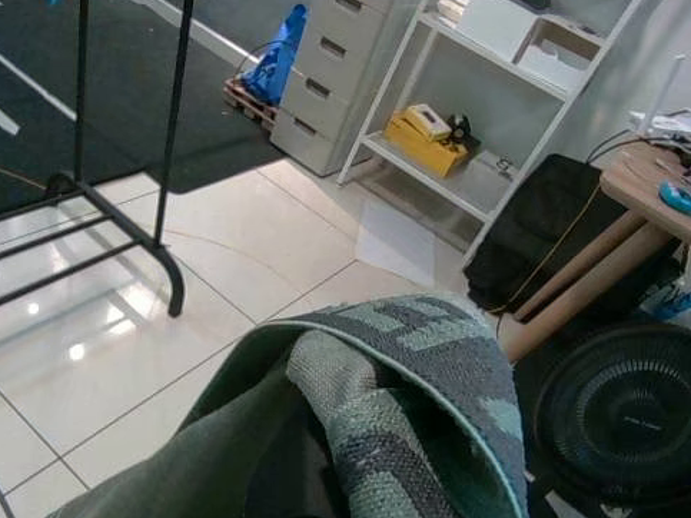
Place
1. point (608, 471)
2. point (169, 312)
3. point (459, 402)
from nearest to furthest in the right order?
point (459, 402), point (608, 471), point (169, 312)

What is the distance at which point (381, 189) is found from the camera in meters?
2.050

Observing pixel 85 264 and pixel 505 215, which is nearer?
pixel 85 264

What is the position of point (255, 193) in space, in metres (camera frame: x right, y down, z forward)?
(-0.276, -0.198, 1.748)

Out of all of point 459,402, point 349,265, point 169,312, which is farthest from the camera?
point 349,265

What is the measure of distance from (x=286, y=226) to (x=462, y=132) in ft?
2.252

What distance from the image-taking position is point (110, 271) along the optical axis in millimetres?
1304

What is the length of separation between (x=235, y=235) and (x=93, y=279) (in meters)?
0.423

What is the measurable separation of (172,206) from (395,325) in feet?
5.063

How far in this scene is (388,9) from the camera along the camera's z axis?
166.9 centimetres

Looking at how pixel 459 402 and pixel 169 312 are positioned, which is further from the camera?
pixel 169 312

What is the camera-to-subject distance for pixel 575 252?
5.527 feet

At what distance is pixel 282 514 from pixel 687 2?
1975 mm

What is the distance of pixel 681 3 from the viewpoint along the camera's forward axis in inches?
65.21

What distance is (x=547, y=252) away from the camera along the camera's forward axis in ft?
5.658

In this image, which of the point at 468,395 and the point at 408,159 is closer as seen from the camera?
the point at 468,395

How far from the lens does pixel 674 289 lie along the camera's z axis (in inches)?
72.79

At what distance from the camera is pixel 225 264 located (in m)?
1.475

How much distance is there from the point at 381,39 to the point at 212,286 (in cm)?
90.6

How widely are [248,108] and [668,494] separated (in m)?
1.663

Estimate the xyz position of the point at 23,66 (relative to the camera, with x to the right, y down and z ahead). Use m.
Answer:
(-0.993, -0.595, 1.723)

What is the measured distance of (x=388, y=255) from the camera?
179.7 centimetres

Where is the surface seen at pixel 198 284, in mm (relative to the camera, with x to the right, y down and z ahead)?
(-361, 61, 1385)
